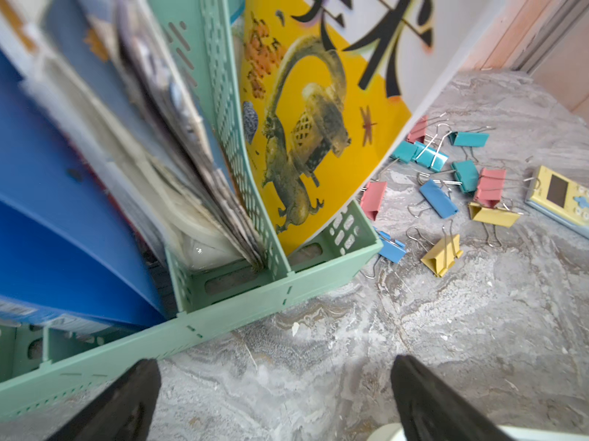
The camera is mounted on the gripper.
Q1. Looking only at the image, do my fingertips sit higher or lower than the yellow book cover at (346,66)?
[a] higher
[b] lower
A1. b

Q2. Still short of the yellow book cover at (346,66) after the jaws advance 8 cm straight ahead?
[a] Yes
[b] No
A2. a

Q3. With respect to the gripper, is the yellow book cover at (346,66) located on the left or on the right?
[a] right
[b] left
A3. a

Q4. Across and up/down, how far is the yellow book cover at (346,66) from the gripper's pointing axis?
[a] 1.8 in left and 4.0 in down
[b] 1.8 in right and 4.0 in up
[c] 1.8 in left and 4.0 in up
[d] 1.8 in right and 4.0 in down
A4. b

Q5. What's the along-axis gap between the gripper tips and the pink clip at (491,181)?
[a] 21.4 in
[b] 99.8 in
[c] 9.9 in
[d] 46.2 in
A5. c

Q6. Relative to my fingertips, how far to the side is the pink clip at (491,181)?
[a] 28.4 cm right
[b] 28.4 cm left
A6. a

